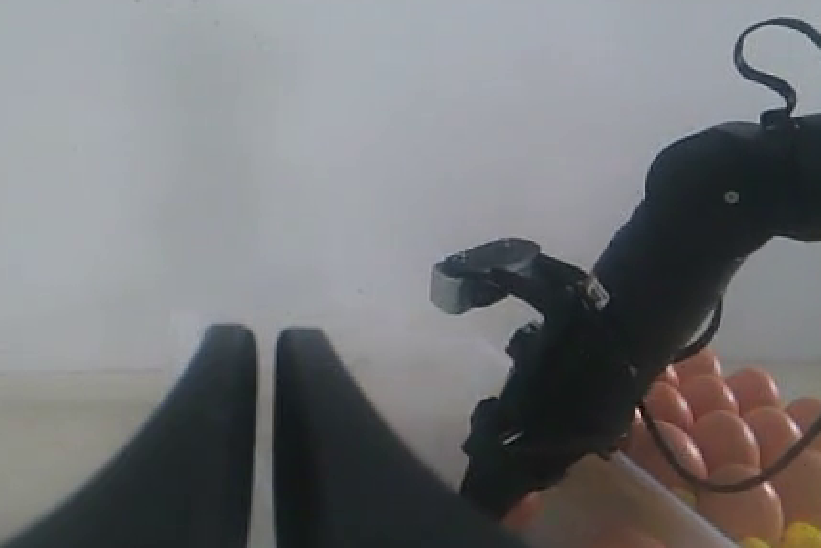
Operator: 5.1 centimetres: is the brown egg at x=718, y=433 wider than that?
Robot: no
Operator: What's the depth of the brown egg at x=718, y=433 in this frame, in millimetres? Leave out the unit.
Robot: 524
